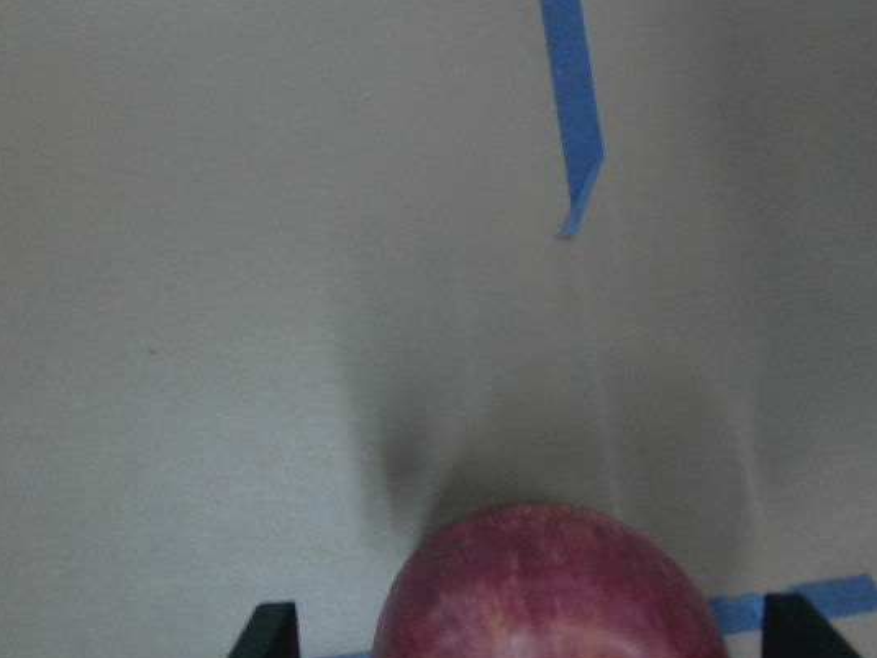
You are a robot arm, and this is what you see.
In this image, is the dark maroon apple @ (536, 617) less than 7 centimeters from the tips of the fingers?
yes

